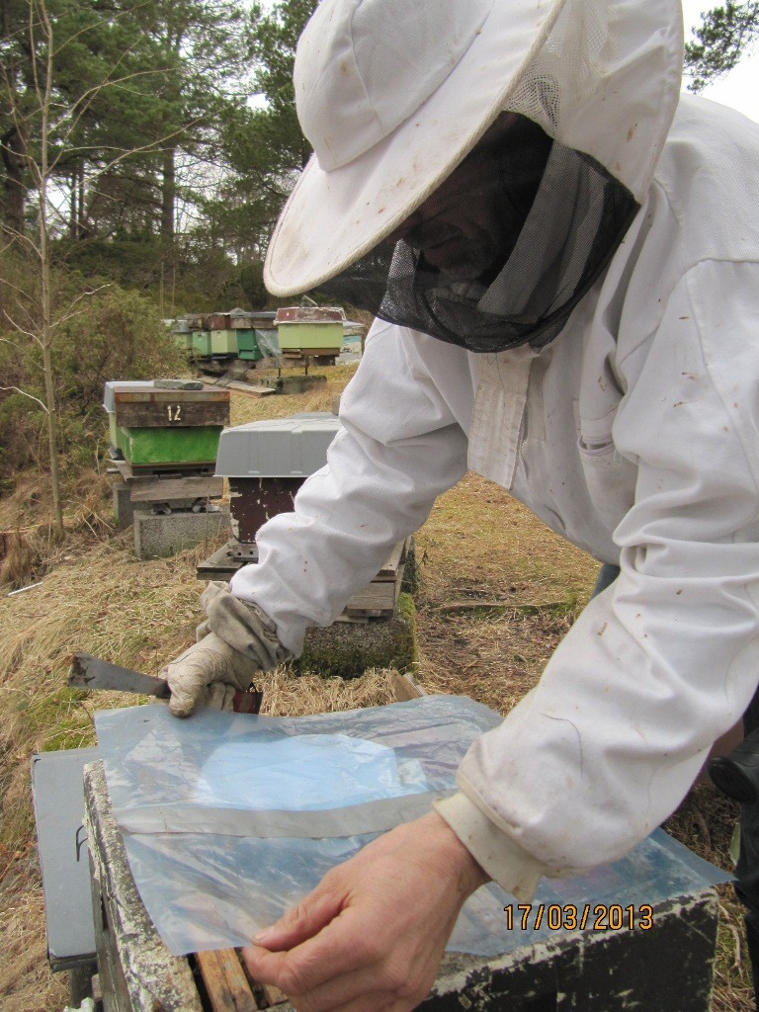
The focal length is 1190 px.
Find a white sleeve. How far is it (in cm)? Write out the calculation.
Pixel: (362, 487)
Endpoints: (277, 630), (447, 347)
Span in the image = sqrt((447 - 277)**2 + (630 - 347)**2) = 330 px
Actual span ~ 42.2 cm
Distance = focal length * actual span / span in the image = 1190 * 42.2 / 330 = 152.2 cm
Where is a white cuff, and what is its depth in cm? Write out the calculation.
Pixel: (492, 847)
Endpoints: (444, 799), (535, 890)
Span in the image = sqrt((535 - 444)**2 + (890 - 799)**2) = 129 px
Actual span ~ 11.8 cm
Distance = focal length * actual span / span in the image = 1190 * 11.8 / 129 = 108.9 cm
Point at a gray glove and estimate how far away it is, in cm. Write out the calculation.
Pixel: (222, 654)
Endpoints: (175, 716), (258, 607)
Span in the image = sqrt((258 - 175)**2 + (716 - 607)**2) = 137 px
Actual span ~ 17.0 cm
Distance = focal length * actual span / span in the image = 1190 * 17.0 / 137 = 147.7 cm
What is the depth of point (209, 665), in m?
1.464
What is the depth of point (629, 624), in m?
1.091
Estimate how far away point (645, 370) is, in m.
1.117
